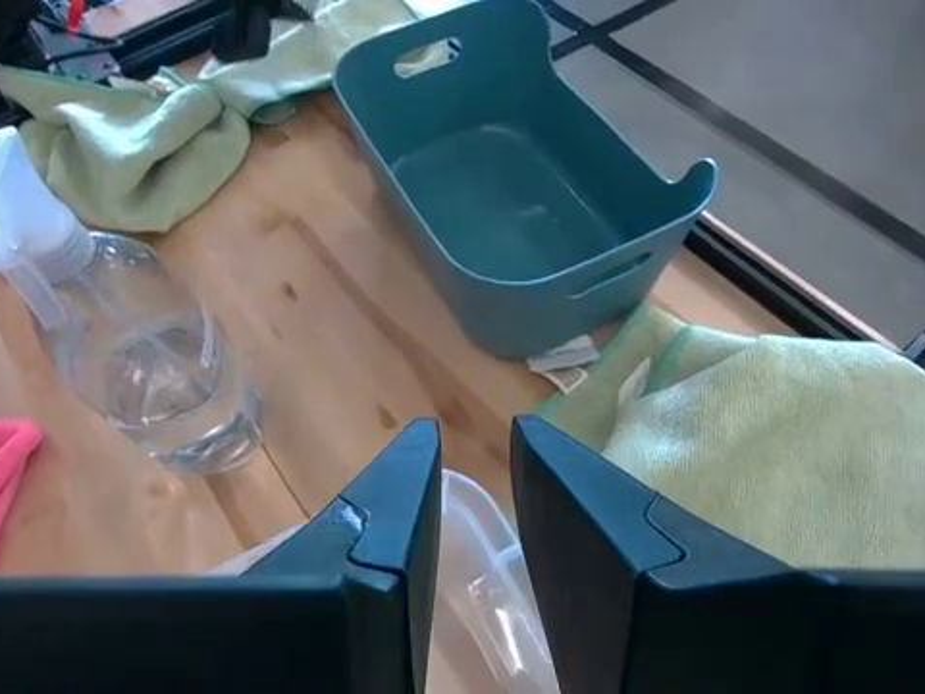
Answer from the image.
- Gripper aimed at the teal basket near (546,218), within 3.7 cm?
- no
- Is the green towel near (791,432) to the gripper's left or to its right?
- right
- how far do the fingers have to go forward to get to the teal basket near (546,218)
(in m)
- about 0.430 m
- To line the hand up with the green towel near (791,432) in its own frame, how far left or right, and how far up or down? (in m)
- right 0.186 m, down 0.110 m
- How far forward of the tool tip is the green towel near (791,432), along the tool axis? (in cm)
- about 20.8 cm
